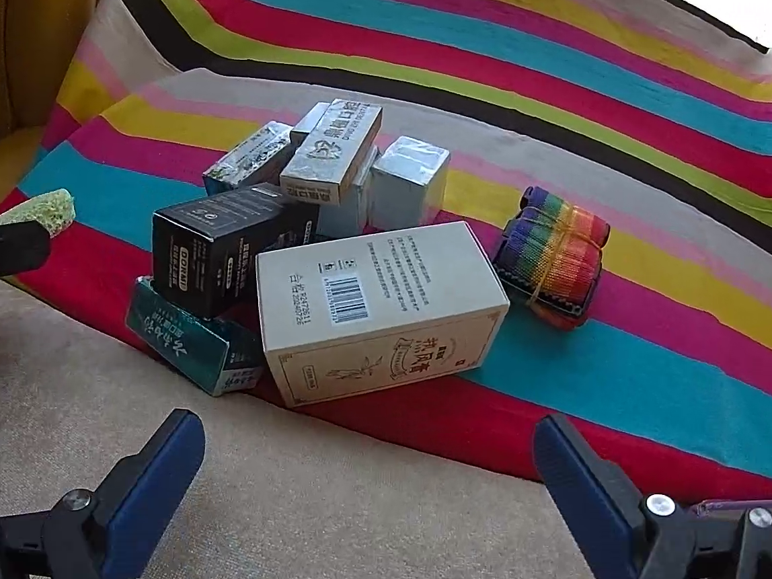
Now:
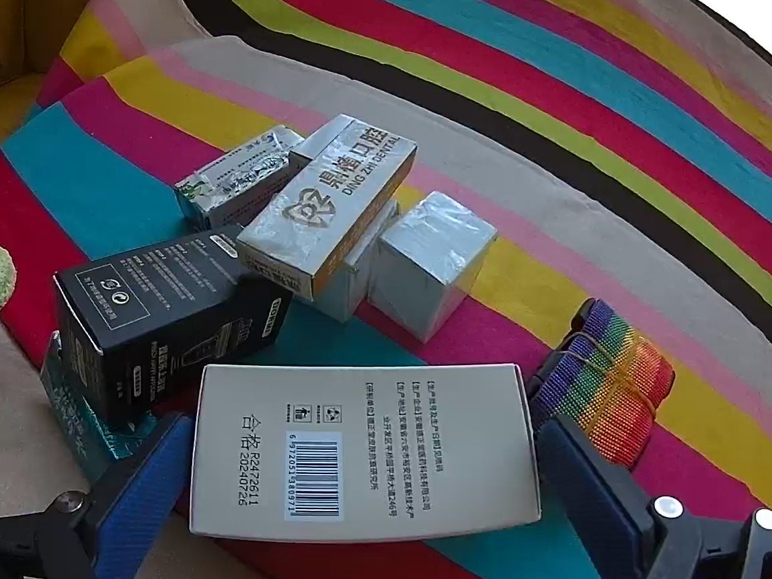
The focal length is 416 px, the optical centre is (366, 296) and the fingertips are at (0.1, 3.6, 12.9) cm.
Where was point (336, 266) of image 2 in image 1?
[349, 185]
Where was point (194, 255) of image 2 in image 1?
[247, 196]
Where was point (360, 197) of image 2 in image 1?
[355, 140]
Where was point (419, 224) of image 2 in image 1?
[395, 155]
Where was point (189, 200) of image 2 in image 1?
[219, 181]
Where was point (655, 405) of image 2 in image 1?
[599, 245]
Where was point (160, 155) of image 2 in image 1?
[172, 164]
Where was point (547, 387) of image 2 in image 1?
[511, 240]
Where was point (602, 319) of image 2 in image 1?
[540, 196]
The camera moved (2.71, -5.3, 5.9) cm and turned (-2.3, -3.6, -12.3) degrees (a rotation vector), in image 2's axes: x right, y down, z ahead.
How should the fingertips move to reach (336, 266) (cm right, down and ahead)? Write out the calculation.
In image 1: (349, 185)
Lens distortion: small
Corrected for the turn = (349, 185) rotated by (2.3, 3.6, 12.3) degrees = (401, 169)
Parallax in y = 169 - 266 = -97 px
Pixels from centre = 169 - 296 = -127 px
Depth = (focal length × move down - pixels from centre × move ahead) / parallax = (416 × (-5.3) - (-127) × 5.9) / (-97) = (-2204.8 - (-749.3)) / (-97) = -1455.5 / (-97) = 15.0 cm
Right of the camera = (x - centre x) × depth / focal length = (336 - 366) × 15.0 / 416 = -1.1 cm
Down from the camera = (y - centre y) × depth / focal length = (266 - 296) × 15.0 / 416 = -1.1 cm
Offset = (right, down, depth) - fingertips = (-1.1, -1.1, 15.0) - (0.1, 3.6, 12.9) = (-1.2, -4.7, 2.1) cm
If I closed now, would that point be between the fingertips? no
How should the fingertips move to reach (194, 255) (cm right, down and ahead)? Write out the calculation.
In image 1: (247, 196)
Lens distortion: small
Corrected for the turn = (247, 196) rotated by (2.3, 3.6, 12.3) degrees = (299, 159)
Parallax in x = 299 - 194 = 105 px
Pixels from centre = 299 - 366 = -67 px
Depth = (focal length × move right - pixels from centre × move ahead) / parallax = (416 × 2.71 - (-67) × 5.9) / 105 = (1127.36 - (-395.3)) / 105 = 1522.66 / 105 = 14.5 cm
Right of the camera ≈ -6.4 cm
Down from the camera ≈ -1.5 cm
Offset = (right, down, depth) - fingertips = (-6.4, -1.5, 14.5) - (0.1, 3.6, 12.9) = (-6.5, -5.1, 1.6) cm
If I closed now, would that point be between the fingertips? no
